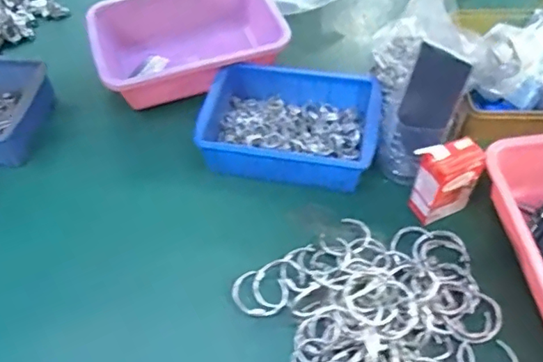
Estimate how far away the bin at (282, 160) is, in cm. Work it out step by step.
Edges: (197, 114), (378, 141)
Actual size ≈ 27.5 cm
Apparent size = √((378 − 197)² + (141 − 114)²) = 183 px
Focal length ≈ 500 px
Distance from the camera = focal length × actual size / apparent size = 500 × 27.5 / 183 = 75.1 cm
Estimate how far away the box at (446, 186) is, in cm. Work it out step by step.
Edges: (470, 138), (422, 225)
Actual size ≈ 12.8 cm
Apparent size = √((470 − 422)² + (225 − 138)²) = 99 px
Distance from the camera = focal length × actual size / apparent size = 500 × 12.8 / 99 = 64.6 cm
